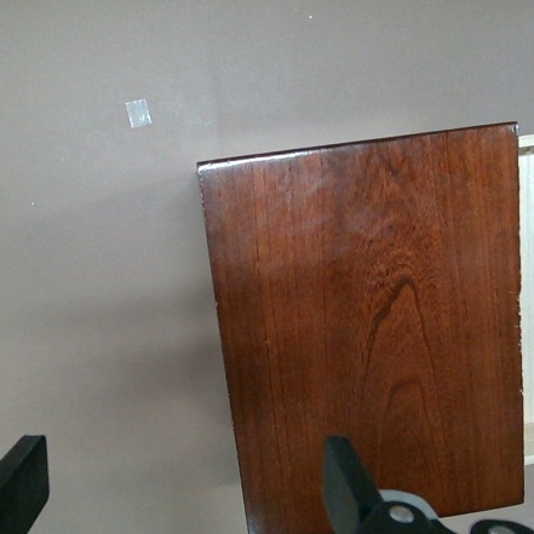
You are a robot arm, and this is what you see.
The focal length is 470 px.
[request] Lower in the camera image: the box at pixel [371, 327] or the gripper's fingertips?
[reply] In the camera image, the gripper's fingertips appear lower than the box at pixel [371, 327].
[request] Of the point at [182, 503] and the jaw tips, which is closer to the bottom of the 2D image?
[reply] The point at [182, 503] is nearer the bottom of the 2D image than the jaw tips.
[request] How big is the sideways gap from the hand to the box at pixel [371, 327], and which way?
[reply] Roughly 13.9 cm right for the box at pixel [371, 327].
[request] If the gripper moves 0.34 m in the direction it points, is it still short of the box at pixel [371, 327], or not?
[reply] Nope.
